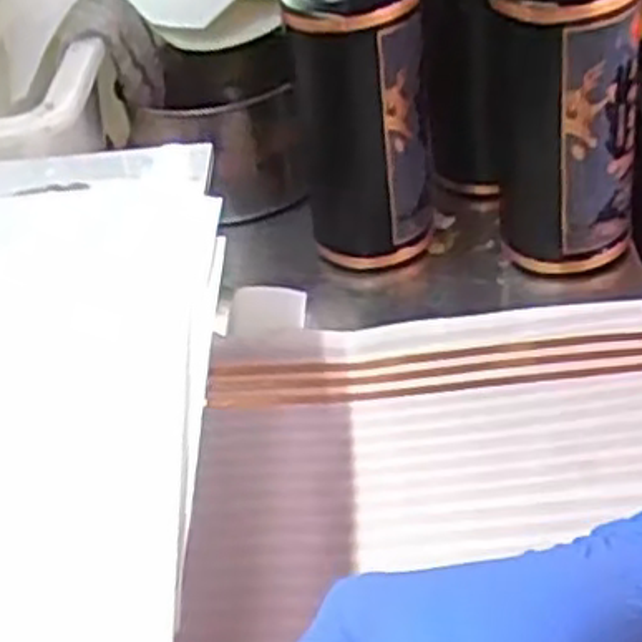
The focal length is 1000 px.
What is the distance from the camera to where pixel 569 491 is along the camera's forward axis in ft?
1.565

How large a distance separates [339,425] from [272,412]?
0.128 ft

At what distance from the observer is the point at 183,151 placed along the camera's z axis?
1.734ft

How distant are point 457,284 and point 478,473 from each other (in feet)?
0.550

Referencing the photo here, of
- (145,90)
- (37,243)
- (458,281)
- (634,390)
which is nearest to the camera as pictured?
(37,243)

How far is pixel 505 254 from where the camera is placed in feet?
2.058

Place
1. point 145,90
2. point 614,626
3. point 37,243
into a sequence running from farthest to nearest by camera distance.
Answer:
point 145,90
point 37,243
point 614,626

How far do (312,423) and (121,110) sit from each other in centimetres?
31.0

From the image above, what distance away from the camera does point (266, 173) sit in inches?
28.35

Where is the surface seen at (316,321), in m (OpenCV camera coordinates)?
(-0.003, 0.001, 0.612)

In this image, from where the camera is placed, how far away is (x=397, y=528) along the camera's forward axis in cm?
47.0

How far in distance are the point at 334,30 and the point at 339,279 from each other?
0.520 feet

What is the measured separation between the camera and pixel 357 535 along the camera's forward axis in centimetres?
47.1

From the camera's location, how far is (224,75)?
78.4 centimetres

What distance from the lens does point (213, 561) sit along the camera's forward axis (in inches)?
18.05

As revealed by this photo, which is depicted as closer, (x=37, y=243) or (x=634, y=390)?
(x=37, y=243)

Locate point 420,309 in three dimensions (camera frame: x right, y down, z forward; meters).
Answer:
(0.060, -0.006, 0.606)

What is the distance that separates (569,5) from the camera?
0.515 meters

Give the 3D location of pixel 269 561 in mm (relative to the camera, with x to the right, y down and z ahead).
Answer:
(-24, 112, 458)

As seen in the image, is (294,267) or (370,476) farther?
(294,267)

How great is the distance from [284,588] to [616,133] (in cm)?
31.1

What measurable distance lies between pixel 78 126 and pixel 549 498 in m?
0.334
